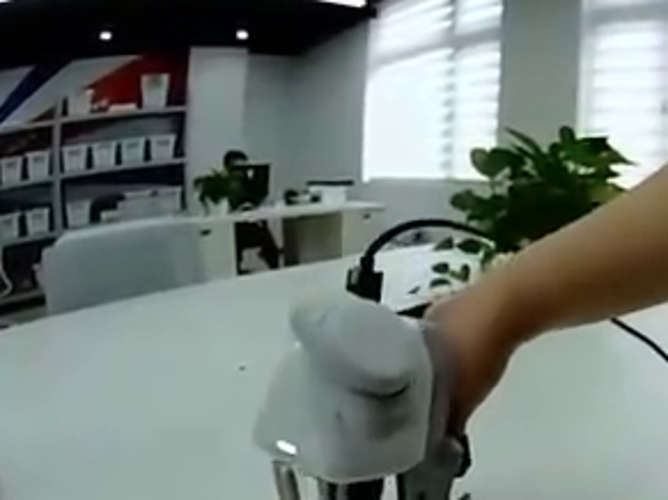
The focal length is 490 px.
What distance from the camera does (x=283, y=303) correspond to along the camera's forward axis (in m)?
0.98

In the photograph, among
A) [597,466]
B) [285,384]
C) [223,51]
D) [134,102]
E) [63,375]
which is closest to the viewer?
[285,384]

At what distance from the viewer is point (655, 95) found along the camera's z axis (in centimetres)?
204.4

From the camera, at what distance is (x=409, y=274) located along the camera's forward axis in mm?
1138

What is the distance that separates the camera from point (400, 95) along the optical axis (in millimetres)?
3890

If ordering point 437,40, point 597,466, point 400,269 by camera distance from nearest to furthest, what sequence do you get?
point 597,466
point 400,269
point 437,40

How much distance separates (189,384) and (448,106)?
3246mm

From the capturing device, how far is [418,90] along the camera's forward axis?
12.173ft

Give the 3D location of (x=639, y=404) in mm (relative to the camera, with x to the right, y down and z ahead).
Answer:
(347, 176, 458)

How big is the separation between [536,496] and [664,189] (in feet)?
0.90

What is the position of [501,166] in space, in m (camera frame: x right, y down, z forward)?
(0.361, -0.193, 1.023)

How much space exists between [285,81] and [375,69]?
1.29 meters

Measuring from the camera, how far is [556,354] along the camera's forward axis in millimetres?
634

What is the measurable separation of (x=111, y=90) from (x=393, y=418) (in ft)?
15.15

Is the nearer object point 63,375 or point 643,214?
point 643,214

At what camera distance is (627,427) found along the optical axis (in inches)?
16.25

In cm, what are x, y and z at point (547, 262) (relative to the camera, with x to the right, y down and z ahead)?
(10.5, 0.5, 22.5)

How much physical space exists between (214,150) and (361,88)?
4.843 ft

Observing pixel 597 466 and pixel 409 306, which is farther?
pixel 409 306

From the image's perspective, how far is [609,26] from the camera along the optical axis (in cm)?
223.4

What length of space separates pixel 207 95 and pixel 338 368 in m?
4.72

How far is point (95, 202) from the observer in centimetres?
382.4

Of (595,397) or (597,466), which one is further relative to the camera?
(595,397)
